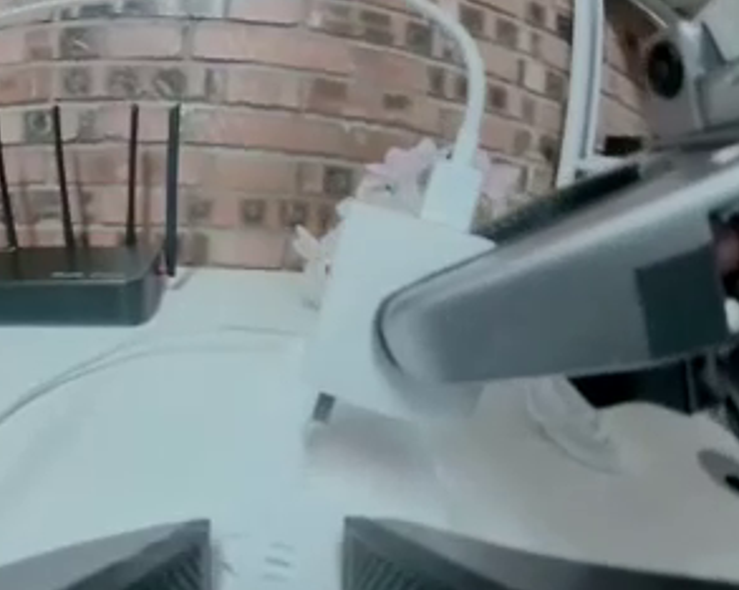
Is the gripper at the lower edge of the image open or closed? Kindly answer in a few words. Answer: It is open.
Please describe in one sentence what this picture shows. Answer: The picture shows a close view of a white surface before a brick-patterned wall, with a black router bearing several antennas on the left, a white block-like object with a white cable attached near the centre, and a grey robotic part reaching in from the right.
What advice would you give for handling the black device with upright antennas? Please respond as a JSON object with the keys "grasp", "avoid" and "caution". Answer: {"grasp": "Hold the solid main body by its edges.", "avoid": "Do not lift or pull it by the antennas.", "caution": "Check for attached cables before moving it."}
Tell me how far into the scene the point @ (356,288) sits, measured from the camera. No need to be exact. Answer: 10 cm.
